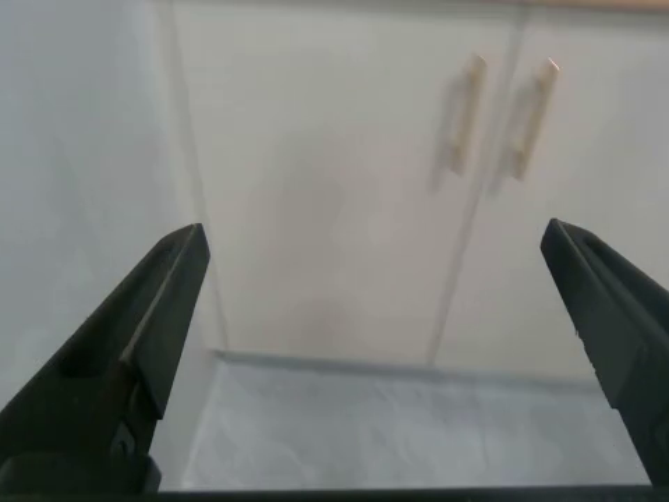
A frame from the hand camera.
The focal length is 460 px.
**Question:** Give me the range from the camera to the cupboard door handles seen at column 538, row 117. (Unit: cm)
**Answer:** I'd estimate 54.1cm.

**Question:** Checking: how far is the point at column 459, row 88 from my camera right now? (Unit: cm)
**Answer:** I'd estimate 53.9cm.

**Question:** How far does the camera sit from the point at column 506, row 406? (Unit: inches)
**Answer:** Roughly 36.9in.

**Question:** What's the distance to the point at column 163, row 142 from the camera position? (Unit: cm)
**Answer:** I'd estimate 60.7cm.

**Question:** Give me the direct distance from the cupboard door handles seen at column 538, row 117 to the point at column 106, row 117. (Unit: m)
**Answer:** It comes to 0.492m.

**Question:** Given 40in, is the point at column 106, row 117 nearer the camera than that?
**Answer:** Yes

